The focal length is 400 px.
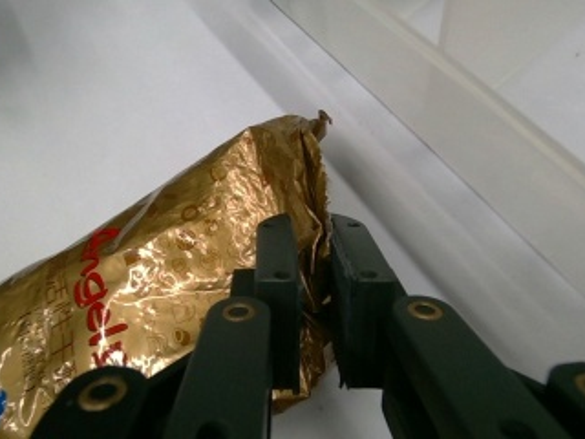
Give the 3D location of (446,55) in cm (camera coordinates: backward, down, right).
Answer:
(-15.7, -6.4, 6.0)

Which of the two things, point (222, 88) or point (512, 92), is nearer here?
point (512, 92)

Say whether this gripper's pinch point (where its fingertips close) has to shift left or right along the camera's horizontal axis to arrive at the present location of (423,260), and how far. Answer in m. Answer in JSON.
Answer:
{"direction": "right", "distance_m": 0.038}

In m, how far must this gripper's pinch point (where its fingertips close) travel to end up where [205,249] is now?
0.03

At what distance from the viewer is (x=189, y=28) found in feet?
0.64

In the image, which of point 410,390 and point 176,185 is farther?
point 176,185

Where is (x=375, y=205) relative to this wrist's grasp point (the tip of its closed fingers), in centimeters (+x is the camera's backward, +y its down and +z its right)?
(-2.8, -1.1, 2.5)

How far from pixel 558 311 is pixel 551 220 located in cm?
2.8

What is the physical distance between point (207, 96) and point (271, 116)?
3.3cm

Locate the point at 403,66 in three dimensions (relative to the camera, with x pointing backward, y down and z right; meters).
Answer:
(-0.158, -0.060, 0.043)

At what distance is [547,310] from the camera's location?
11.8 cm

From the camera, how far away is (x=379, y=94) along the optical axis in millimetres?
155

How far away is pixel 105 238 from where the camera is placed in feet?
0.42

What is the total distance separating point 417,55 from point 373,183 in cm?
5.8

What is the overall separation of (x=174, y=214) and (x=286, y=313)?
6.2cm

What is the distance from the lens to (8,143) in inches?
7.55

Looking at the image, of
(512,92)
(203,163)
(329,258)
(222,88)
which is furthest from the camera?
(222,88)

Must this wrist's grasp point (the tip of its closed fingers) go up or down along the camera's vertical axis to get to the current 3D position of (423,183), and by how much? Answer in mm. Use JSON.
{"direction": "up", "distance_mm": 19}

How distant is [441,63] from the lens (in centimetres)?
15.6

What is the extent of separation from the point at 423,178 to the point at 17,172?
0.18m

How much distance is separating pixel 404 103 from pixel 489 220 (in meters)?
0.05

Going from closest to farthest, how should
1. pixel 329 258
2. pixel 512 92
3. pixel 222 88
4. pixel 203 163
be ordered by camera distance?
pixel 329 258
pixel 203 163
pixel 512 92
pixel 222 88

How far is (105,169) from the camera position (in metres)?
0.17

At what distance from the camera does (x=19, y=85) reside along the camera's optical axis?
0.677 ft

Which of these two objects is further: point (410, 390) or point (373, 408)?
point (373, 408)

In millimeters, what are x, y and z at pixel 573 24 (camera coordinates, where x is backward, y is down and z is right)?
(-151, -72, 104)

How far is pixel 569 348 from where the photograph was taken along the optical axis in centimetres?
11.3
